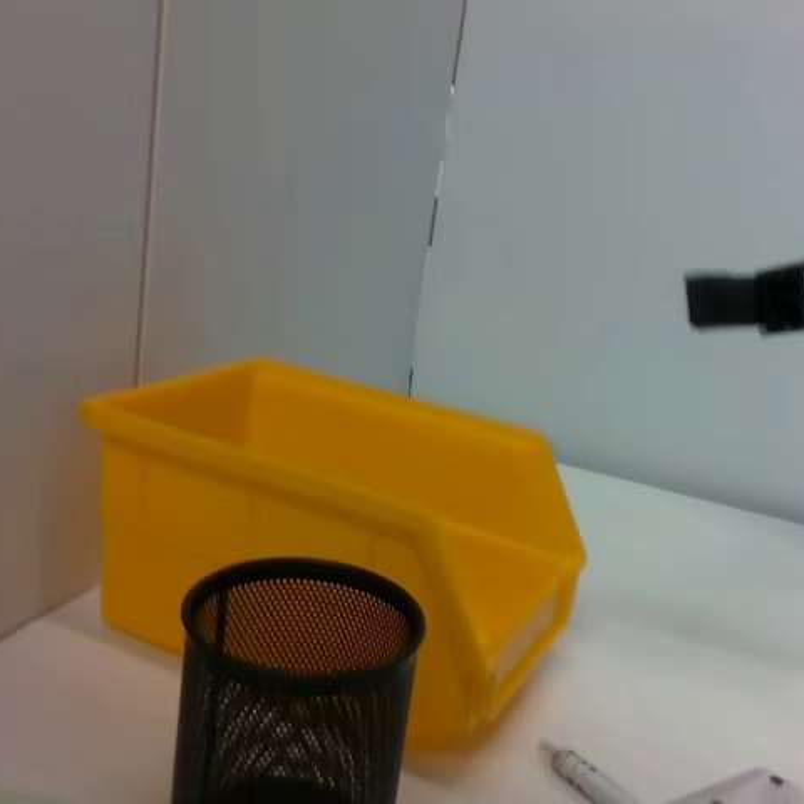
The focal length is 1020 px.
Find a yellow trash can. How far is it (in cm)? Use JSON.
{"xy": [330, 505], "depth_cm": 43.0}
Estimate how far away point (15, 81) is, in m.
0.425
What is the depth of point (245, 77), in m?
0.575
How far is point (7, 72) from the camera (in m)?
0.421
